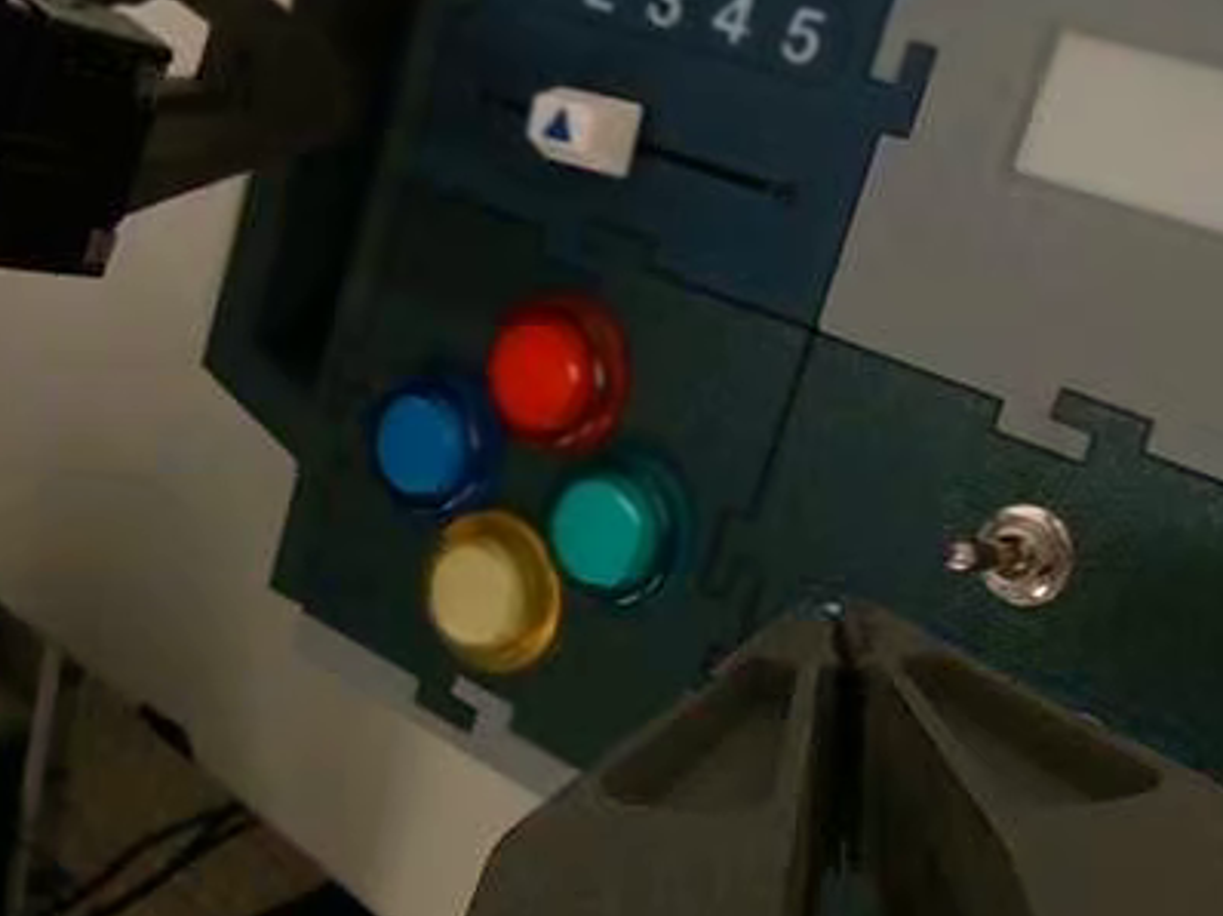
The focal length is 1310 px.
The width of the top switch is 1.7 cm.
